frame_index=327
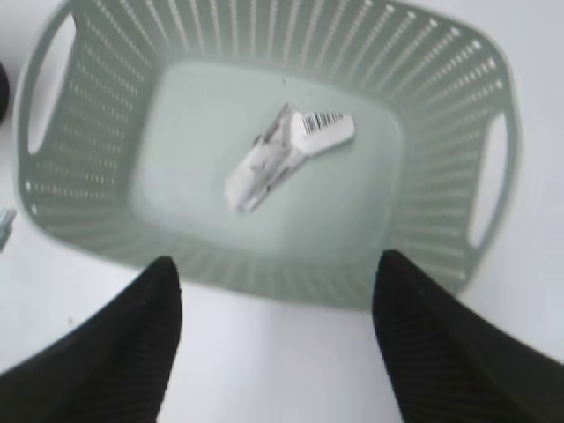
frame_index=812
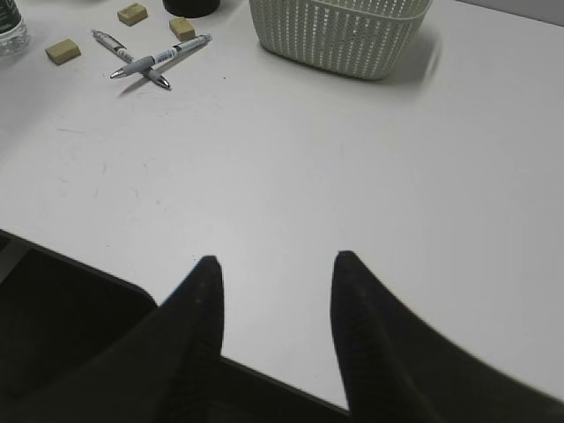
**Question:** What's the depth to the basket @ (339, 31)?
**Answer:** Close to 18.6 inches.

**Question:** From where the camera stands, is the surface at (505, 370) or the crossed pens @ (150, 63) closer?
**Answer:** Going with the surface at (505, 370).

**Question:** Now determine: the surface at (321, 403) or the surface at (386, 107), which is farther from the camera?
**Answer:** The surface at (386, 107) is further away.

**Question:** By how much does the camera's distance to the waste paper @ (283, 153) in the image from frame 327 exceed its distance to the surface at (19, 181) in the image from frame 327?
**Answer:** Approximately 3.5 inches.

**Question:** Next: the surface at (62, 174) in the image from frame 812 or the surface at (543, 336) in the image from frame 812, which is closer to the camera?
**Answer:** The surface at (543, 336) in the image from frame 812, by the look of it.

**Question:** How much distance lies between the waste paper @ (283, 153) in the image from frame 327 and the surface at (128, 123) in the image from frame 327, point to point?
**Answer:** 3.7 inches or so.

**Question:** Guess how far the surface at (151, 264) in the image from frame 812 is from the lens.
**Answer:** Roughly 14.7 inches from the viewpoint.

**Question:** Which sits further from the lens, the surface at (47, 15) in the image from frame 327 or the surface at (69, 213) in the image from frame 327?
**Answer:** That's the surface at (47, 15) in the image from frame 327.

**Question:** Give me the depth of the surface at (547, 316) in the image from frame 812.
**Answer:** About 14.1 inches from the camera.

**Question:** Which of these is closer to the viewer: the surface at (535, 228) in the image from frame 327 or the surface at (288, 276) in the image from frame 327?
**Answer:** the surface at (288, 276) in the image from frame 327

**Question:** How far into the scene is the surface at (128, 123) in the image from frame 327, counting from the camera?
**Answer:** About 10.2 inches from the camera.

